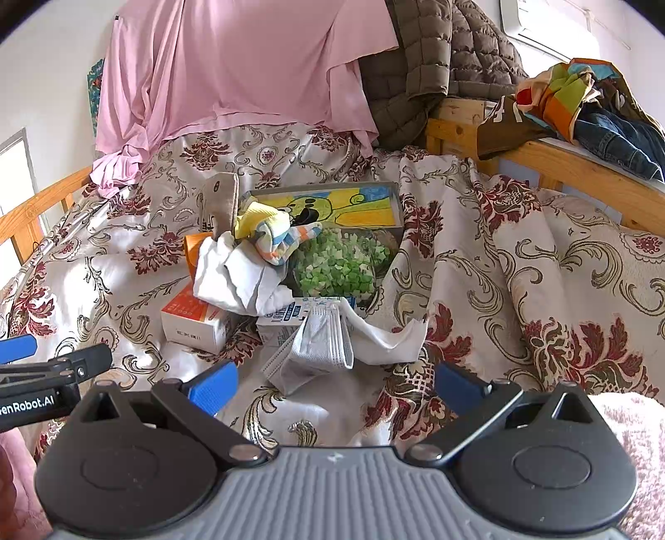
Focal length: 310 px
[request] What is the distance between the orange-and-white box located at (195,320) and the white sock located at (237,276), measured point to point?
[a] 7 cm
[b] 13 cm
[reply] [a] 7 cm
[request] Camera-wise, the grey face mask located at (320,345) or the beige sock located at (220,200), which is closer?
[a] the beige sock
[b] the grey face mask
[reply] [b] the grey face mask
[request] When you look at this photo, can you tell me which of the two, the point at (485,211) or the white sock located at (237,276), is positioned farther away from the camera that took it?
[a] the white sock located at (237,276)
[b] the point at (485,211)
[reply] [b] the point at (485,211)
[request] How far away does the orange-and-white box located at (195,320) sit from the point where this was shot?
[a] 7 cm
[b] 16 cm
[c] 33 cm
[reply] [c] 33 cm
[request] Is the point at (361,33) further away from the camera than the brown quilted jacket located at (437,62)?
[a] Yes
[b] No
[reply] [a] Yes
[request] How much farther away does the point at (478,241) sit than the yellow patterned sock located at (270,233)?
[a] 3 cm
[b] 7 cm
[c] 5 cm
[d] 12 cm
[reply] [b] 7 cm
